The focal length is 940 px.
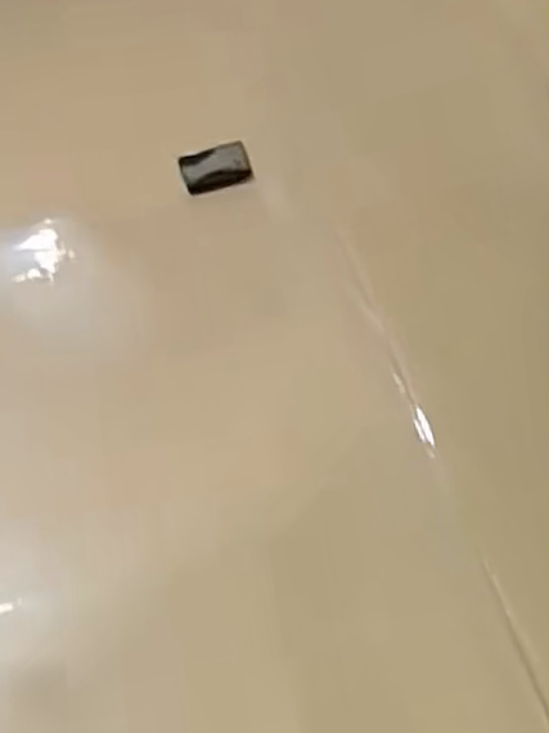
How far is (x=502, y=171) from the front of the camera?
35.3cm

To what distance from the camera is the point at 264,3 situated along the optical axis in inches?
14.95

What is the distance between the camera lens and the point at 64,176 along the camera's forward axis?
0.40m

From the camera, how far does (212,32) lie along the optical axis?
38.1 cm

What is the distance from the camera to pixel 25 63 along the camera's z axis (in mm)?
364

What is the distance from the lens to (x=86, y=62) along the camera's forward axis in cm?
37.1

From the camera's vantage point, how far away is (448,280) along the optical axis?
0.33 metres

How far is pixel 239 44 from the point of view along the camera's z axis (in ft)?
1.27

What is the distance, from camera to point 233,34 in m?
0.38
